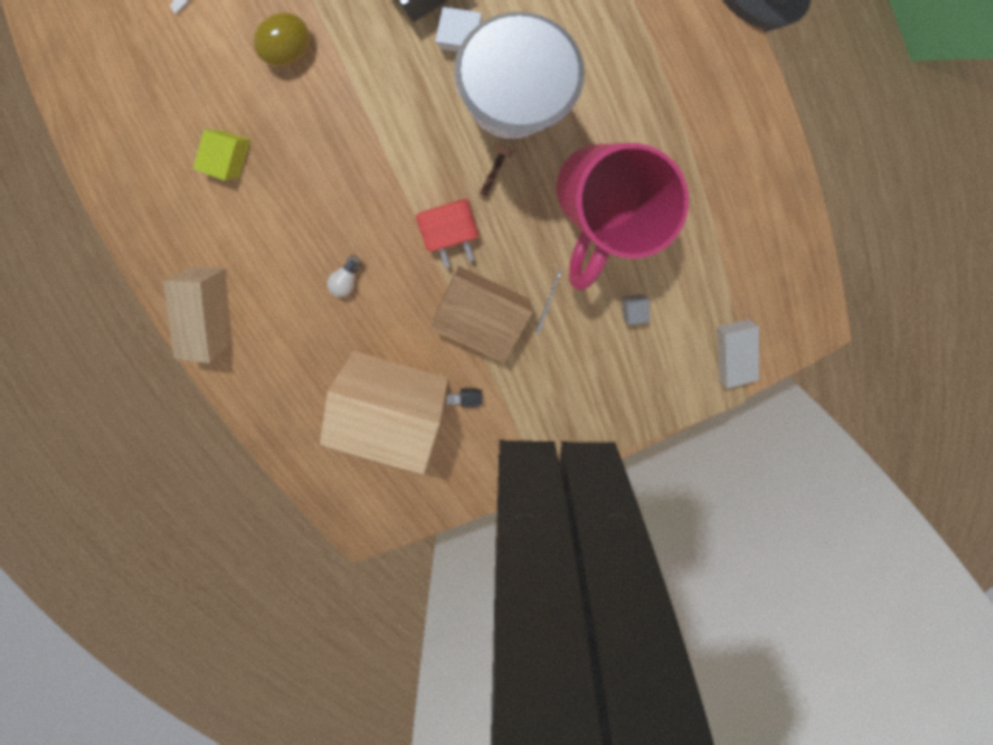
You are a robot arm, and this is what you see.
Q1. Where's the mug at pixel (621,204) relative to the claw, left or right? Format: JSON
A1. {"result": "right"}

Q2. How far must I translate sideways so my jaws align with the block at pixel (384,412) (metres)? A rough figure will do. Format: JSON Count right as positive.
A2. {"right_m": -0.09}

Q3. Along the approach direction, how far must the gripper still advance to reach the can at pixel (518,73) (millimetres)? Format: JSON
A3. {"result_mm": 183}

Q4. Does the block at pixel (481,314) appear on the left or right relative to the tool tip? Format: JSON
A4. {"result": "left"}

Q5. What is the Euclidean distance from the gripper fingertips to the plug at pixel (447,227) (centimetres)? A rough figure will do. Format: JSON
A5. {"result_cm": 29}

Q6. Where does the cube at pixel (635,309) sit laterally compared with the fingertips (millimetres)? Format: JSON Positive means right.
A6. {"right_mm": 97}

